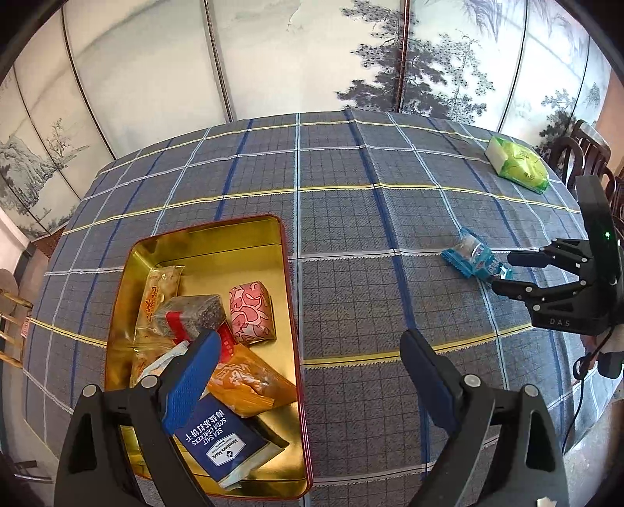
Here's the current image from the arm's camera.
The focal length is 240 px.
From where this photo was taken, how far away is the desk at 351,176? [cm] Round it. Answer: 32 centimetres
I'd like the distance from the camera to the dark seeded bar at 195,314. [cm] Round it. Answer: 17 centimetres
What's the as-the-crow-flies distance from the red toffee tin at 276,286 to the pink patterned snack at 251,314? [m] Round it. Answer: 0.05 metres
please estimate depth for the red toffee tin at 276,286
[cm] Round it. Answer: 24 centimetres
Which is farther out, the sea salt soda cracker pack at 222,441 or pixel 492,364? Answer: Pixel 492,364
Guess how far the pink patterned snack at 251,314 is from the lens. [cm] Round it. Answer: 19 centimetres
